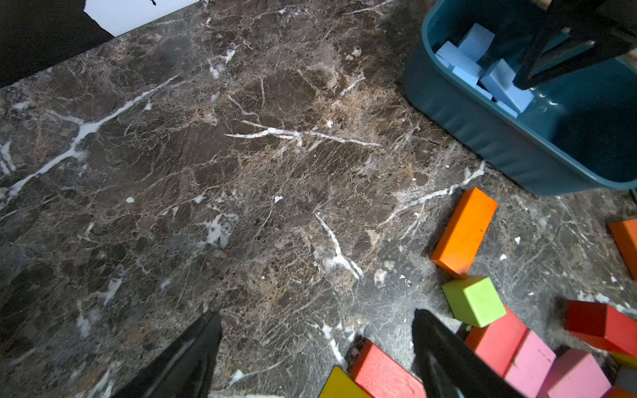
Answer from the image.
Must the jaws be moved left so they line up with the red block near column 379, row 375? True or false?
False.
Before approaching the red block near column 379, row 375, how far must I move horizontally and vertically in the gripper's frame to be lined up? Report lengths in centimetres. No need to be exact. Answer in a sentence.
The gripper should go 5 cm to the right and 11 cm down.
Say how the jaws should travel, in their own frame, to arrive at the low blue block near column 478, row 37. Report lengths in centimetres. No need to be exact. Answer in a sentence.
The gripper should go 20 cm to the right, 12 cm up and 26 cm forward.
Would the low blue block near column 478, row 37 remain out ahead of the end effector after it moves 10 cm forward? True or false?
True.
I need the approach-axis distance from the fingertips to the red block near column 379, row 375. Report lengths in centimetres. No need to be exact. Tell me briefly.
3 cm from the fingertips.
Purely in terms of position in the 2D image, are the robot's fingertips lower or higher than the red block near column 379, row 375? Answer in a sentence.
In the 2D image, the robot's fingertips appear higher than the red block near column 379, row 375.
